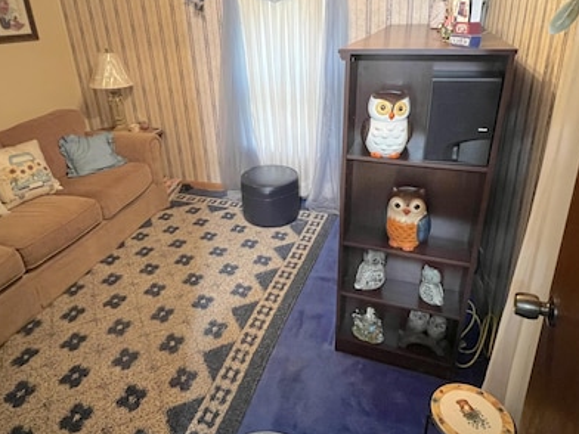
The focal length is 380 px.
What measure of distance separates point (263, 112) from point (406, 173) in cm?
161

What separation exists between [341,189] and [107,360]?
1343 millimetres

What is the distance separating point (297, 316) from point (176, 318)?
0.64 meters

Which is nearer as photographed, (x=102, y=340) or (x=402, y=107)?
(x=402, y=107)

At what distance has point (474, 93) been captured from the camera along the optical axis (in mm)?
1225

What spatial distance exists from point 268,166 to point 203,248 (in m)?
0.85

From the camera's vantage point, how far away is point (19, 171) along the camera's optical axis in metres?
2.34

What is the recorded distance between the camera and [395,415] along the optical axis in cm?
161

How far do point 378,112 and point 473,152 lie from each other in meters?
0.35

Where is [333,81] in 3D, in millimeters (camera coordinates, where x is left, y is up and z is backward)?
(-303, 966, -2622)

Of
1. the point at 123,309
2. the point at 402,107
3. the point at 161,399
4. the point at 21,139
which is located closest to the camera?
the point at 402,107

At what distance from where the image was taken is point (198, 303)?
2149 mm

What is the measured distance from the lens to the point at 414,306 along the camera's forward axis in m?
1.68

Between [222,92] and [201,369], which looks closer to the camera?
[201,369]

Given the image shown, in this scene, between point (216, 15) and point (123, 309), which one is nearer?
point (123, 309)

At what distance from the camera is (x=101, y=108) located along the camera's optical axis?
3390 millimetres

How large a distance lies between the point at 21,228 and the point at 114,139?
1.08 m

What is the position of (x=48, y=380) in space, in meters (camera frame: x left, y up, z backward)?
(1.08, -0.71, -1.72)

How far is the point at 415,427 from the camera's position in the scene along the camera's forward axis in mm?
1570

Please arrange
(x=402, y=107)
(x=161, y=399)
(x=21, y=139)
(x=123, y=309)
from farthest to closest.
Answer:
(x=21, y=139)
(x=123, y=309)
(x=161, y=399)
(x=402, y=107)

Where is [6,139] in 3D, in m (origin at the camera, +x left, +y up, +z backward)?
(1.95, 0.54, -2.47)

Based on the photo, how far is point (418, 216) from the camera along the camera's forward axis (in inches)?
61.2

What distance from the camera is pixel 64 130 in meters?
2.78
